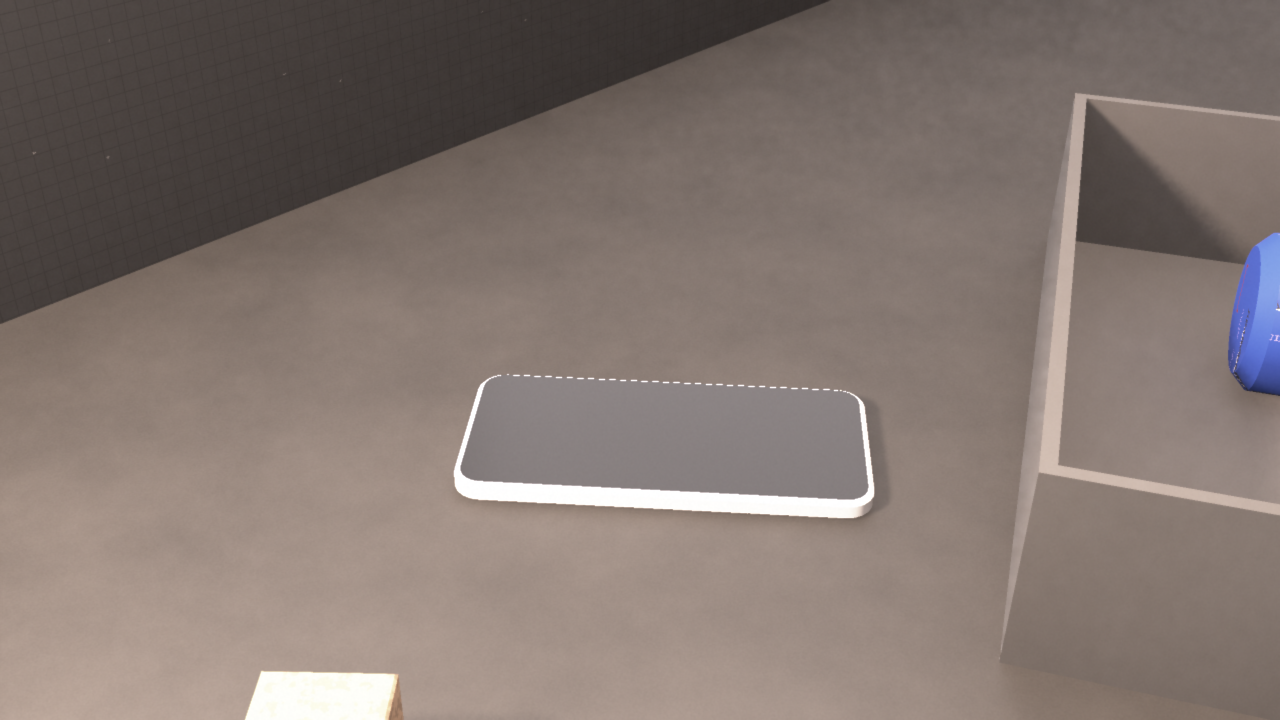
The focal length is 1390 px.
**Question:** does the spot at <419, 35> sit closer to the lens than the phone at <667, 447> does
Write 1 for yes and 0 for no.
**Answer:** 0

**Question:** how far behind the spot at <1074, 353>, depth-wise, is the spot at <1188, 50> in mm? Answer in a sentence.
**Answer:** The spot at <1188, 50> sits deeper in the scene than the spot at <1074, 353>, by 317 mm.

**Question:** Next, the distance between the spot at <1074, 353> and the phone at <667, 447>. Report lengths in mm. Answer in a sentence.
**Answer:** The direct distance between the spot at <1074, 353> and the phone at <667, 447> works out to 189 mm.

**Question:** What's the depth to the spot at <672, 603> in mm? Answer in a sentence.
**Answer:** From the lens, the spot at <672, 603> is about 458 mm away.

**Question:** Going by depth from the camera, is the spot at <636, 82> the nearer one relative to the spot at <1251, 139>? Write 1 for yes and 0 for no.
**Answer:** 0

